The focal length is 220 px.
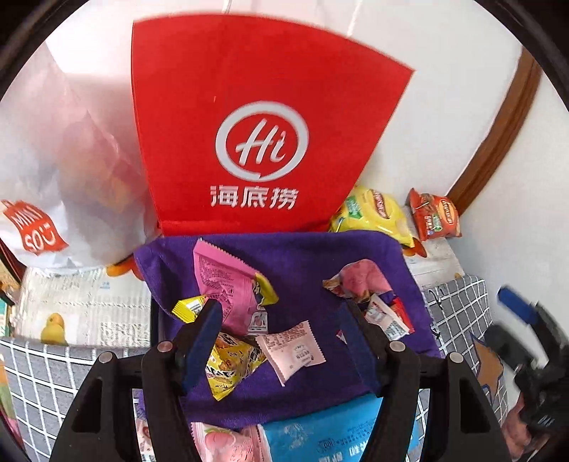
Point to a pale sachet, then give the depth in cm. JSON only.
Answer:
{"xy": [295, 352], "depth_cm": 19.7}

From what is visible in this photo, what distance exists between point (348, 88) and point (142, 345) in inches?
12.57

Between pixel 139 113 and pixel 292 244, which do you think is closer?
pixel 139 113

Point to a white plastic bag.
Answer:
(64, 177)

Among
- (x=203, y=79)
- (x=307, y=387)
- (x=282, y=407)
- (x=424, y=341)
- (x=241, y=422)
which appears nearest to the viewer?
(x=203, y=79)

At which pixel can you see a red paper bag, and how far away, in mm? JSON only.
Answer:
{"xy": [256, 124], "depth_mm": 161}

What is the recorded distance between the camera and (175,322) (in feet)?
0.652

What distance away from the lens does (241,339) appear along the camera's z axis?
0.590 feet

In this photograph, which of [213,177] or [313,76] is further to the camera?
[213,177]

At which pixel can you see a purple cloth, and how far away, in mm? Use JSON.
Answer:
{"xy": [302, 256], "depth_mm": 294}

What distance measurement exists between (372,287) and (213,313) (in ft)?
0.664

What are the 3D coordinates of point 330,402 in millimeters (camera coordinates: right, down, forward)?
(47, 147, 164)

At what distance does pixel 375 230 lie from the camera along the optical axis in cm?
32.2

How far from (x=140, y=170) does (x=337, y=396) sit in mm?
338

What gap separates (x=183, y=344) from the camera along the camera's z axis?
0.075 m

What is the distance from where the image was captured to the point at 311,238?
28.9 cm

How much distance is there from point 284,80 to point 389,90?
3.68 inches

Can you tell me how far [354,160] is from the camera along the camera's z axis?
0.676ft

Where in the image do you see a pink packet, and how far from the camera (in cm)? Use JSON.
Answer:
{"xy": [359, 281], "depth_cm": 24.2}

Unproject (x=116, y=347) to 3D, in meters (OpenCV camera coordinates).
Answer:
(-0.180, 0.111, 0.171)

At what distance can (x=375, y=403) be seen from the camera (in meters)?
0.149

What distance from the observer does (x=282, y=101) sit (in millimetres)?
146
